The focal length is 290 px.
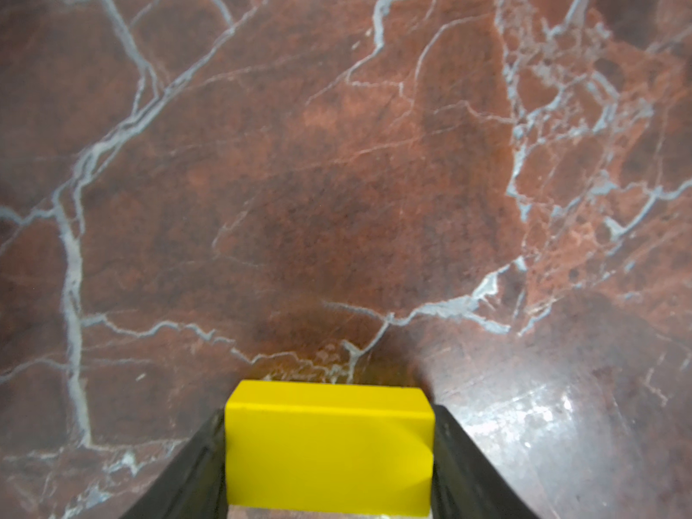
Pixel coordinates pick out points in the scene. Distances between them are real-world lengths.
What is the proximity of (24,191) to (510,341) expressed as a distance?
167 millimetres

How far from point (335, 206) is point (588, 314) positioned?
0.286ft

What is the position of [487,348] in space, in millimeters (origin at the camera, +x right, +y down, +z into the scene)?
(46, 27, 98)

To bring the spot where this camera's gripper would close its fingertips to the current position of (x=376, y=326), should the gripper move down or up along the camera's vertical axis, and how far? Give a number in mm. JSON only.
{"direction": "up", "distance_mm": 29}

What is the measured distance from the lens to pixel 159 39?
8.7 cm

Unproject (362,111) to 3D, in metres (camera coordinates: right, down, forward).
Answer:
(0.005, -0.043, 0.091)

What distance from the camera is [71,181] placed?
9.0 cm

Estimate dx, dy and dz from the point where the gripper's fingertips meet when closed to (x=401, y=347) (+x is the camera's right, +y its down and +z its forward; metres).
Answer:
(0.024, -0.023, 0.002)

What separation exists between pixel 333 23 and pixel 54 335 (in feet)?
0.44

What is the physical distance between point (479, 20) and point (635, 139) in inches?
2.28

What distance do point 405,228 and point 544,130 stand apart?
0.164 ft

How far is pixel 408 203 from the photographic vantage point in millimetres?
94

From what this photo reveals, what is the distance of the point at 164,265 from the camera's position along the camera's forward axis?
0.09m

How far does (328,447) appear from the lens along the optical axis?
83 mm

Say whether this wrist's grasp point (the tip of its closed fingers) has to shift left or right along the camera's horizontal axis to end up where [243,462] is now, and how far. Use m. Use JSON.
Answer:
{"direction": "left", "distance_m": 0.023}

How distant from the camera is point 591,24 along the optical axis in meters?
0.09

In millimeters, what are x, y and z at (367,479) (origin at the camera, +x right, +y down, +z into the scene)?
(6, 58, 83)

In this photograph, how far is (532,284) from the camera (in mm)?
97

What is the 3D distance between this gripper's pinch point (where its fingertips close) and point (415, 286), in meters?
0.05

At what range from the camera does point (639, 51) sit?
0.09 metres

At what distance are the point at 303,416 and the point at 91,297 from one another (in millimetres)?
81

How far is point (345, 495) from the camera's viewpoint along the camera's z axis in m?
0.08
